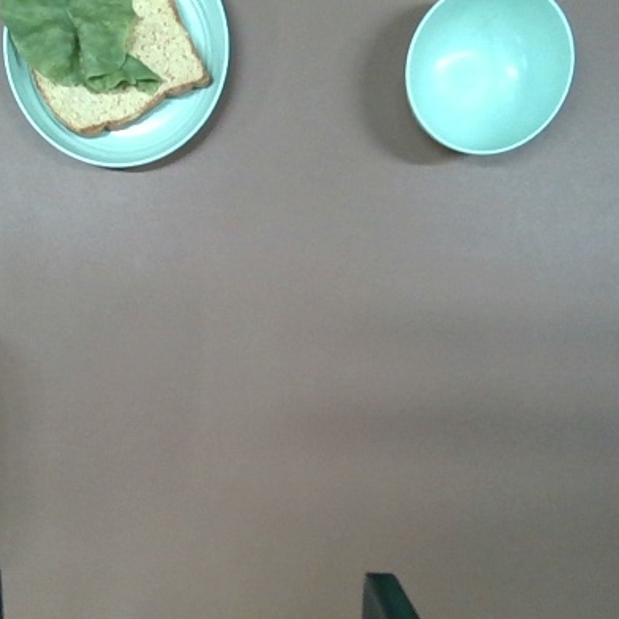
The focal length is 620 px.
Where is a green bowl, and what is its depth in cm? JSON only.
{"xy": [493, 51], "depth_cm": 52.8}
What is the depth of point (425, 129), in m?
0.510
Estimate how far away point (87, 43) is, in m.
0.519
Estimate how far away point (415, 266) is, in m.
0.586
